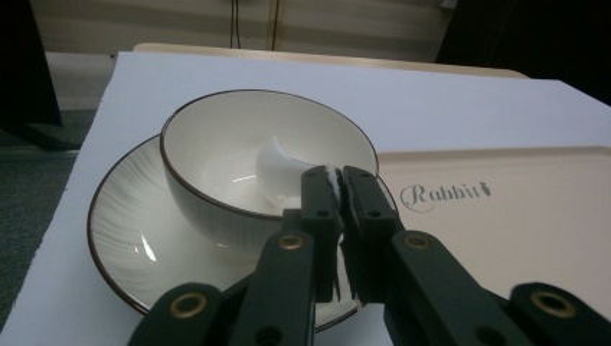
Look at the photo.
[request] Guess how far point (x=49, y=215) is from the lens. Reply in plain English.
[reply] 0.938 metres, roughly.
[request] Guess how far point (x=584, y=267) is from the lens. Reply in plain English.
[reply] 0.238 metres, roughly.
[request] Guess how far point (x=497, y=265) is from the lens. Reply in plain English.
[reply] 0.223 metres, roughly.
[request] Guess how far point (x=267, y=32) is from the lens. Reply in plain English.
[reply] 1.420 metres, roughly.
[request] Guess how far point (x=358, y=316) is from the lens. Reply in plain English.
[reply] 0.178 metres, roughly.
